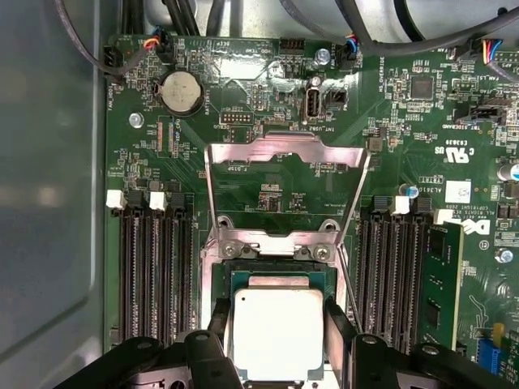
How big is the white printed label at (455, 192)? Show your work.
True size ≈ 1.4 cm
Edges: (445, 192), (470, 192)
Size in the image = 470 − 445 = 25 px
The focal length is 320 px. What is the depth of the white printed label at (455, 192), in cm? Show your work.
Distance = focal length × true size / size in the image = 320 × 1.4 / 25 = 17.9 cm
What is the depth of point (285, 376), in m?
0.149
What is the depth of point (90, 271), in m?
0.163
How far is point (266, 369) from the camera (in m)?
0.149
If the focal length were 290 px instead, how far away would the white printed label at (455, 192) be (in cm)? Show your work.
Distance = focal length × true size / size in the image = 290 × 1.4 / 25 = 16.2 cm
